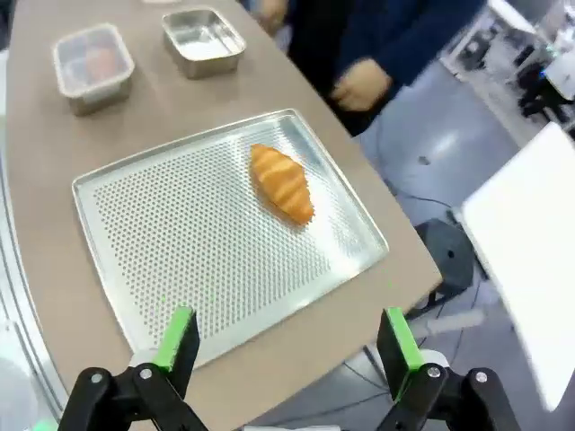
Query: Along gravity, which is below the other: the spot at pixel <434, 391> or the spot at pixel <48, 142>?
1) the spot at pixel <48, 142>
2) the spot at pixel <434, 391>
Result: 1
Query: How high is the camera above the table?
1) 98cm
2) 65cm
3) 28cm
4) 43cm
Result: 4
